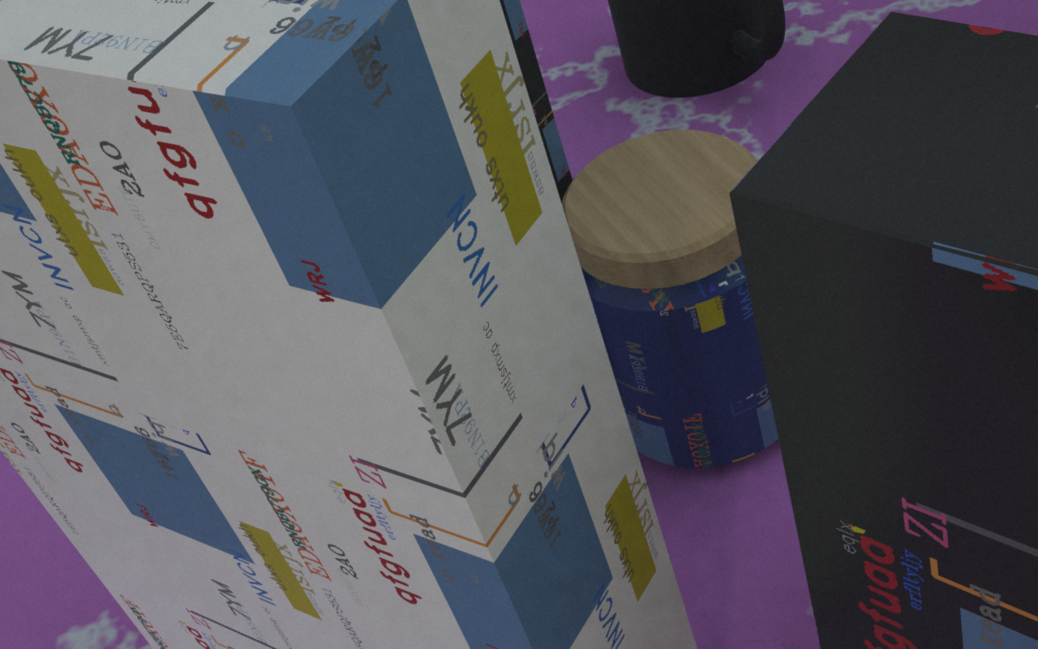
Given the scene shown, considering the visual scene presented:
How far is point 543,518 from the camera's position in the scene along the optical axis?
301 mm

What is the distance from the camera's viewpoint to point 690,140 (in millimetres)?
463

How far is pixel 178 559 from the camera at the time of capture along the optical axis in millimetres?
400

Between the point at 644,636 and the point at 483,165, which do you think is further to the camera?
the point at 644,636

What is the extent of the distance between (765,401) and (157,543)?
20.4 cm

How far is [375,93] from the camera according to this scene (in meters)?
0.227

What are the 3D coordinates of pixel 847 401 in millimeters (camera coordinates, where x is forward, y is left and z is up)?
(309, -73, -17)

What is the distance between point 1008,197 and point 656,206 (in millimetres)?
187

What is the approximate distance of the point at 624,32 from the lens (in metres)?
0.654

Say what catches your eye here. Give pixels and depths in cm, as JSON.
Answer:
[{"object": "jar", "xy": [674, 294], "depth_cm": 43.6}]

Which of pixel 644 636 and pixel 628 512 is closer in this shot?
pixel 628 512

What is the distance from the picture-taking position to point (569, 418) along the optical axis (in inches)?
11.87

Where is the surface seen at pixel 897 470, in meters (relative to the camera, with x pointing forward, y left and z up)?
(0.314, -0.085, -0.033)

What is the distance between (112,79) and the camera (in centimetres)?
23.3

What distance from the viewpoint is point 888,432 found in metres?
0.307

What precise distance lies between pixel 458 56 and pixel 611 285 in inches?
8.21

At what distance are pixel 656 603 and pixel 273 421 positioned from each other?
0.390ft

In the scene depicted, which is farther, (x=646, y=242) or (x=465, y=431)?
(x=646, y=242)
